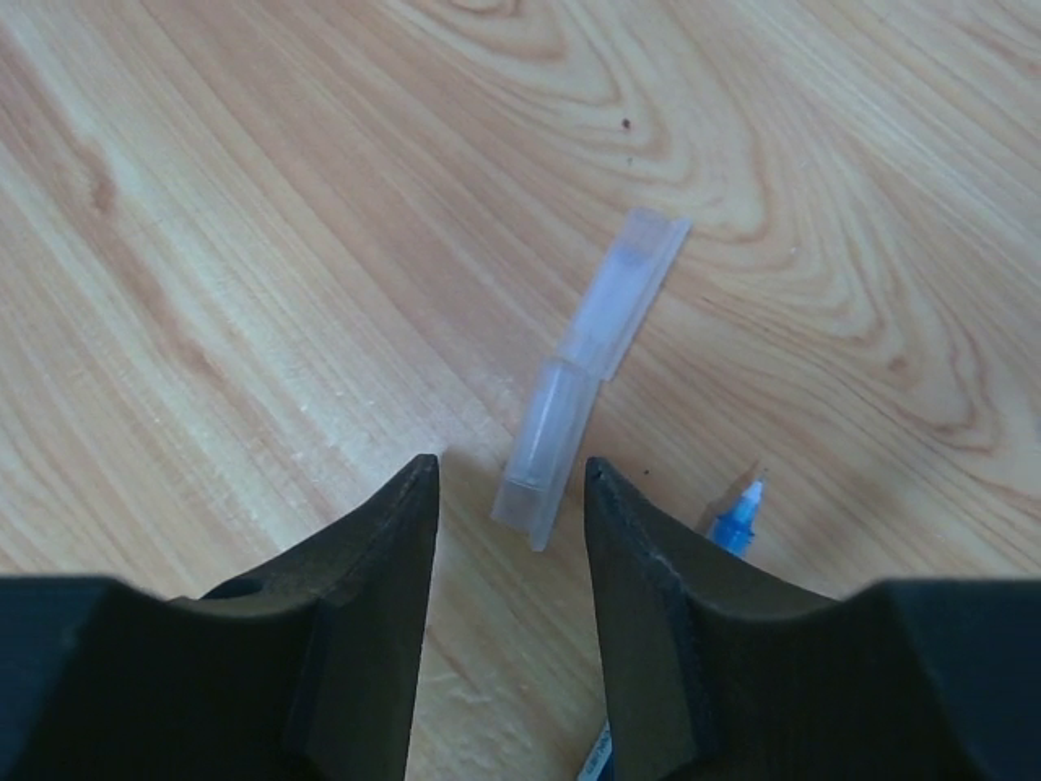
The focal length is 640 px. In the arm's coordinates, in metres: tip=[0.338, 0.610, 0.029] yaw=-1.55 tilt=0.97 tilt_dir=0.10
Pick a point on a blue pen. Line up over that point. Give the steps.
Blue pen: pixel (732, 532)
Spot straight below the gripper: (493, 469)
Offset right in the picture ≈ 0.055 m
Offset up in the picture ≈ -0.014 m
Picture right, in the arm's axes = (cos(yaw), sin(yaw)) = (cos(-1.55), sin(-1.55)) = (0.021, -1.000)
Picture up, in the arm's axes = (-sin(yaw), cos(yaw)) = (1.000, 0.021)
Move = offset right · picture right + offset up · picture up = 0.055 · (0.021, -1.000) + (-0.014) · (1.000, 0.021) = (-0.013, -0.055) m
Target = tip + move = (0.338, 0.610) + (-0.013, -0.055) = (0.325, 0.555) m
Length of the move = √((-0.013)² + (-0.055)²) = 0.057 m
Lined up before the move (within 0.02 m)? 0.057 ≥ 0.02, so no
